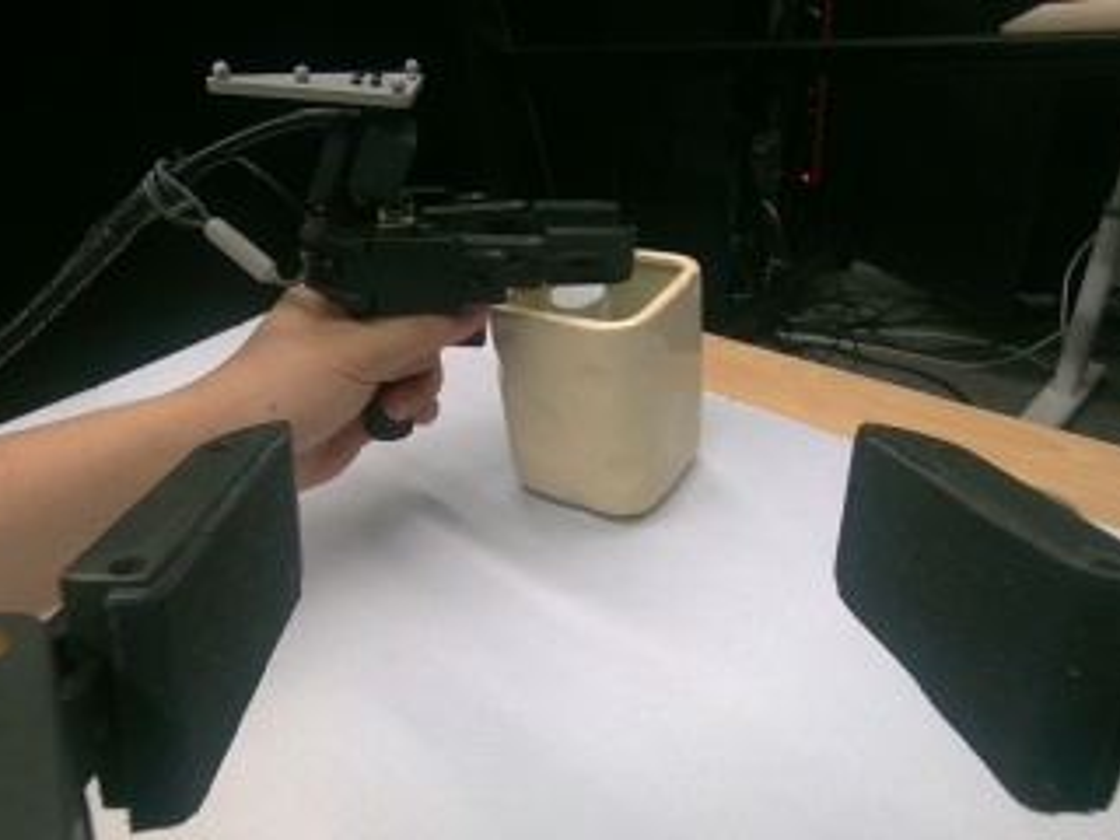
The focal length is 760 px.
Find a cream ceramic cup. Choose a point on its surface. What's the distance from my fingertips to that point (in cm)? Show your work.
Where the fingertips would meet: at (546, 463), depth: about 11.2 cm
Cream ceramic cup: at (603, 355), depth: about 31.7 cm
Ahead = object depth - fingertip depth = 31.7 - 11.2 = 20.5 cm
Right of the fingertips: about 4.0 cm
Down from the fingertips: about -3.3 cm
Total distance = sqrt(ahead^2 + right^2 + down^2) = sqrt(20.5^2 + 4.0^2 + (-3.3)^2) = 21.1 cm
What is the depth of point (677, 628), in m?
0.31
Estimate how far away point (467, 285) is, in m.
0.30
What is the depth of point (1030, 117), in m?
1.37
